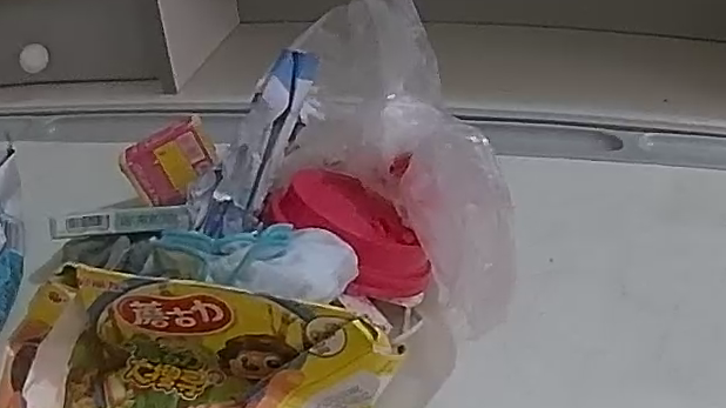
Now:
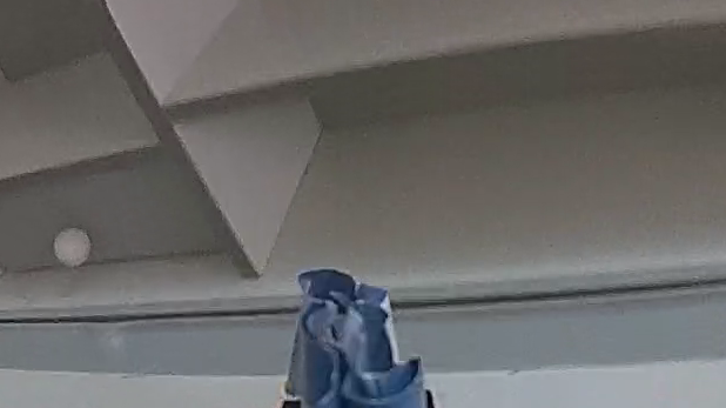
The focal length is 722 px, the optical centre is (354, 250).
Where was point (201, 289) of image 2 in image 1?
[128, 98]
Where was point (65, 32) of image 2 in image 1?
out of view
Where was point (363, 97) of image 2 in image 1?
out of view
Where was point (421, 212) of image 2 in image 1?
hidden
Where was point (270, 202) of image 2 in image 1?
[195, 48]
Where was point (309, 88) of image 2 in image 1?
out of view
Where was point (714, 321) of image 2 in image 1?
[504, 138]
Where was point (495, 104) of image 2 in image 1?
hidden
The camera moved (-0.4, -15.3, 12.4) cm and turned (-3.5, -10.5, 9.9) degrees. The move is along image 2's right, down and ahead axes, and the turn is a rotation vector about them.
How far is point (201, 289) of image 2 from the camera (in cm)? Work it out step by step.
Same point in image 1: (128, 98)
Lens distortion: too large to triangulate
Depth by eye ~ 43.2 cm
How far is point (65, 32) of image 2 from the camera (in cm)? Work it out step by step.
Same point in image 1: out of view, so can't triangulate
Depth by eye ~ 50.2 cm
